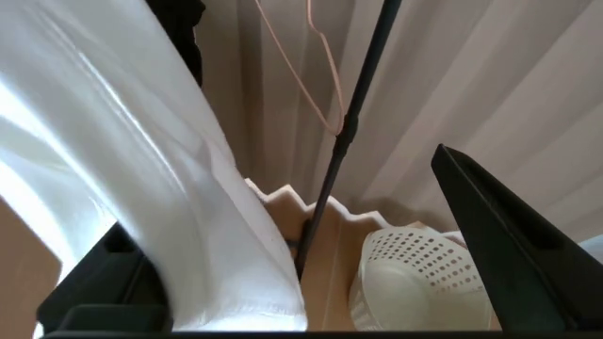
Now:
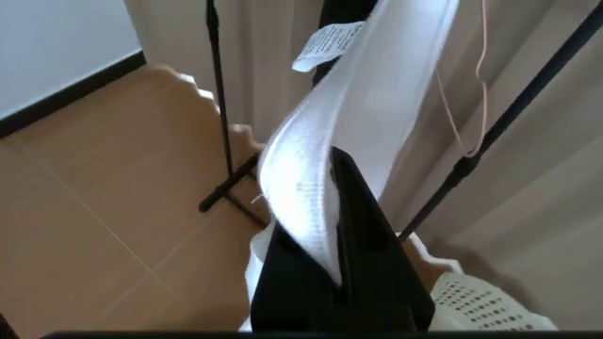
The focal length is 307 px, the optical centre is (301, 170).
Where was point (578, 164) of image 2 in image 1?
[447, 92]
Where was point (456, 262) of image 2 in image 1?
[376, 212]
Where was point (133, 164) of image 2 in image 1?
out of view
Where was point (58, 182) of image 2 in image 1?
out of view
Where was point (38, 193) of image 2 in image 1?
out of view
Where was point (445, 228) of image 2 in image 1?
[356, 186]
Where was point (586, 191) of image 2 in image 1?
[460, 115]
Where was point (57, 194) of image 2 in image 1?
out of view
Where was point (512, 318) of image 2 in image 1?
[435, 249]
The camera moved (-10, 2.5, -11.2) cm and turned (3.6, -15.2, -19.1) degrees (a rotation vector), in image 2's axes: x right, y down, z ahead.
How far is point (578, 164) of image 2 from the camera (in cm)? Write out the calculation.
Same point in image 1: (447, 92)
Lens distortion: small
With the camera's turn undone = (447, 92) rotated by (-3.6, 15.2, 19.1) degrees = (580, 175)
Disparity in y = 175 - 164 = 11 px
Pixels from centre = 175 - 170 = 5 px
Depth = (focal length × move down - pixels from centre × move ahead) / disparity = (307 × 2.5 - 5 × (-11.2)) / 11 = (767.5 - (-56)) / 11 = 823.5 / 11 = 74.9 cm
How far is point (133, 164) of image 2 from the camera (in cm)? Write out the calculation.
Same point in image 1: out of view, so can't triangulate
Depth ≈ 150.2 cm
